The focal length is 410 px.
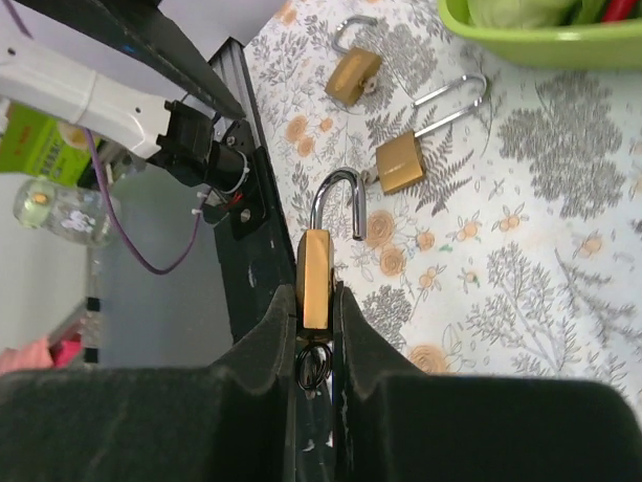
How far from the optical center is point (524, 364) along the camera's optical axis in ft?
1.009

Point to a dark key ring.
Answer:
(312,366)

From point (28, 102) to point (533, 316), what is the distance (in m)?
0.507

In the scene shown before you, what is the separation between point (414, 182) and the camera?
0.408 meters

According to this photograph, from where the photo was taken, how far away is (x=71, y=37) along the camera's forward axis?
67.0 cm

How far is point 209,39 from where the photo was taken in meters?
0.746

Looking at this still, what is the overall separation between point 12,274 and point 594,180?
2.217m

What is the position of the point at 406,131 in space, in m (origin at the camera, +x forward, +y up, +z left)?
(0.420, 0.112, -0.088)

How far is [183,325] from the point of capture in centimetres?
61.7

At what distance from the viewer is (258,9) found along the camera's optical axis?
2.359 feet

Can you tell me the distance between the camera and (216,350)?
0.553 meters

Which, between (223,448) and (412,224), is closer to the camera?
(223,448)

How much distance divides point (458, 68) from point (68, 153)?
934 millimetres

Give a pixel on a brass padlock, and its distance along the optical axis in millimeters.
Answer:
(315, 267), 124 millimeters

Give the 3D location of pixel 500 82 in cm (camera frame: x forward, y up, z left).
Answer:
(38.2, 14.8, -16.8)

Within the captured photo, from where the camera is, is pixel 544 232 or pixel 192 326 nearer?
pixel 544 232

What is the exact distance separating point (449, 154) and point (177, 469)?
1.327 ft

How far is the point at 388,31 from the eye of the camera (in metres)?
0.498

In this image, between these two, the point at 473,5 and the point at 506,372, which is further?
the point at 473,5
